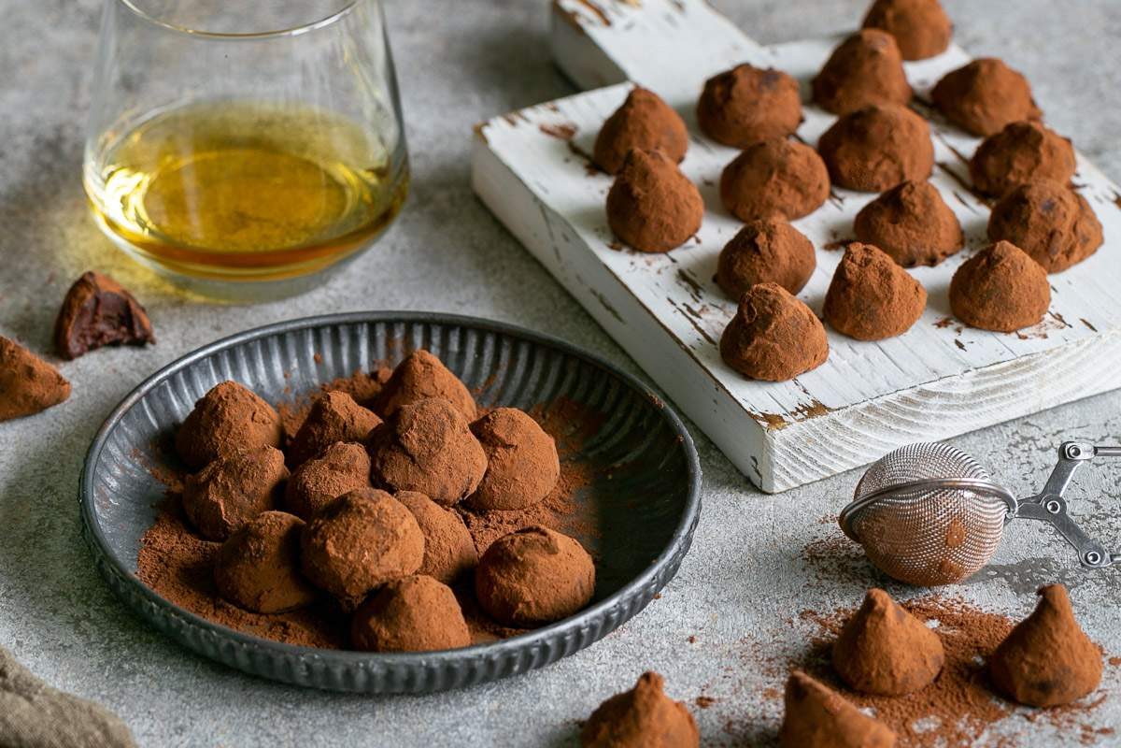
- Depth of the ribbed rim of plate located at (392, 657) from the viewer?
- 59.1cm
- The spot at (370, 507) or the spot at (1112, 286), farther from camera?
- The spot at (1112, 286)
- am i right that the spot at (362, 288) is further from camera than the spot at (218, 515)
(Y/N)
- Y
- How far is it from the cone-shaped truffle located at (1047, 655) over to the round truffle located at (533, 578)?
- 13.3cm
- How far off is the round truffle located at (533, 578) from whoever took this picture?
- 60.9cm
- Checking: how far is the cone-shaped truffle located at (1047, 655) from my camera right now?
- 60.4cm
